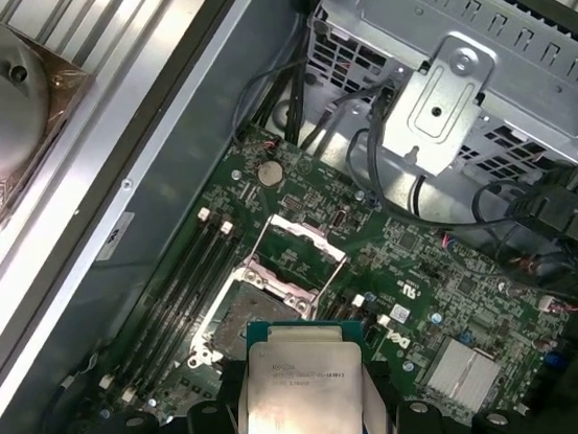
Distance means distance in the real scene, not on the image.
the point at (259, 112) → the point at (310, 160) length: 62 millimeters
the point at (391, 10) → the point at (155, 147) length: 176 millimeters
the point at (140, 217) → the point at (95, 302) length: 66 millimeters
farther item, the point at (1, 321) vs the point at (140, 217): the point at (1, 321)
